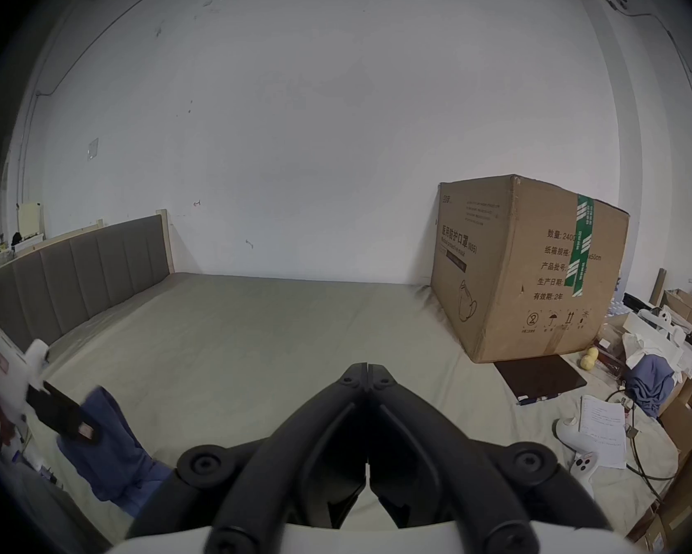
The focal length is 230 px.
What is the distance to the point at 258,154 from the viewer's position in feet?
3.234

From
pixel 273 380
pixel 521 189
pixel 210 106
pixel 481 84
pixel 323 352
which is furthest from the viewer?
pixel 210 106

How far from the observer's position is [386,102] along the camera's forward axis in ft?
2.799

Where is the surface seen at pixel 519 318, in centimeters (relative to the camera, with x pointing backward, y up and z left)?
(-49.3, -11.4, -44.9)

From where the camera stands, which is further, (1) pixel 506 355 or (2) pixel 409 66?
(2) pixel 409 66

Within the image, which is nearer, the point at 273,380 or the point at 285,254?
the point at 273,380

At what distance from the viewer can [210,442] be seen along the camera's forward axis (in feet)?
1.057

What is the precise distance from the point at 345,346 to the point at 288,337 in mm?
175

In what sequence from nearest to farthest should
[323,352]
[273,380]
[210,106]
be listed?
[273,380], [323,352], [210,106]

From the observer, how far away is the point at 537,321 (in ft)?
1.604

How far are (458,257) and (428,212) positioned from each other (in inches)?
13.97

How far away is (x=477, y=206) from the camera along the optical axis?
23.16 inches

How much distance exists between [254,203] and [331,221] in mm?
399

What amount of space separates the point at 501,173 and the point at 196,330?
56.51 inches

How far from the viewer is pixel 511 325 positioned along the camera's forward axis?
1.649ft

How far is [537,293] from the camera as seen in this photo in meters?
0.464

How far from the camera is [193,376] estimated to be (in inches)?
18.77

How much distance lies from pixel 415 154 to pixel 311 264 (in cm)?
72.0

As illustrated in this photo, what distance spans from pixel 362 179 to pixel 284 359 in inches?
31.73

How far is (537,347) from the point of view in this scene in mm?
516

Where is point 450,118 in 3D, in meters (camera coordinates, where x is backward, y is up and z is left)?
(-0.842, 0.733, -0.469)

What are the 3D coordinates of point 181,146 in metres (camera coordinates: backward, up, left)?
(-0.981, 0.712, 0.950)

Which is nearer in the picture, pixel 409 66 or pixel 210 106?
pixel 409 66
